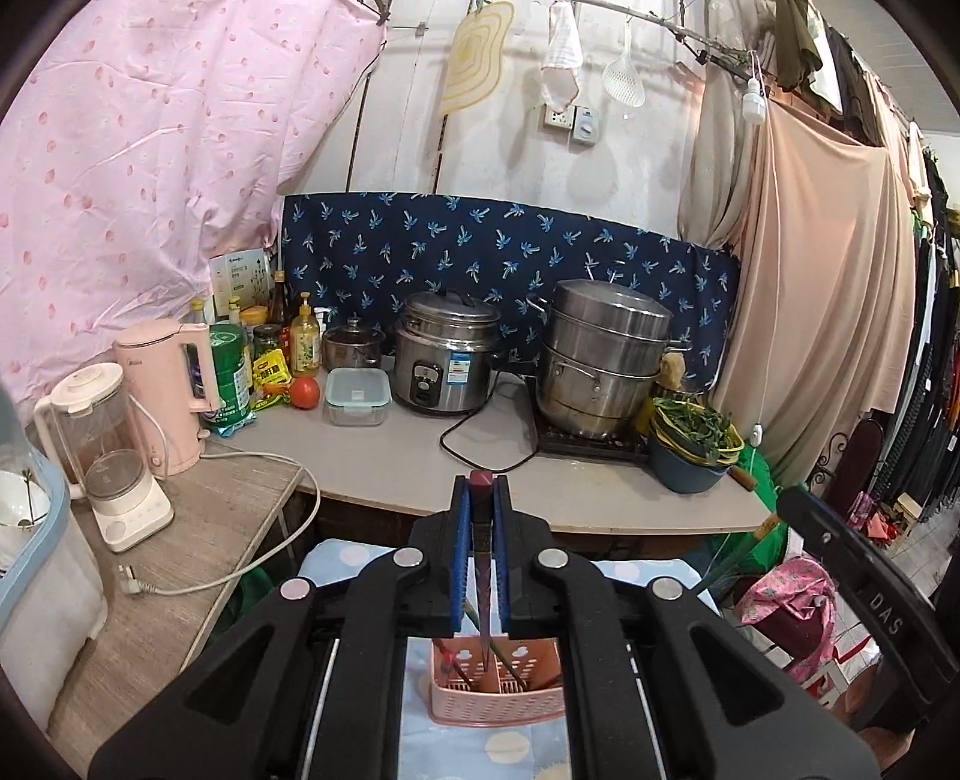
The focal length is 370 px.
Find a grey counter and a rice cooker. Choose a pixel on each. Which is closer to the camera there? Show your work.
Grey counter: at (420, 474), depth ~ 67.9 cm
Rice cooker: at (447, 360), depth ~ 81.0 cm
Compare the depths: 67.9 < 81.0
Closer to the camera: grey counter
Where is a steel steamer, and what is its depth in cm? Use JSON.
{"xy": [602, 360], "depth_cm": 71.9}
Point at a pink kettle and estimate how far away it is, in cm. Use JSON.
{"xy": [165, 390], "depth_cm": 43.1}
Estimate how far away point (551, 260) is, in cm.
98.9
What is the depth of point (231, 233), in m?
0.76
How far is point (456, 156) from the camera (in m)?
0.97
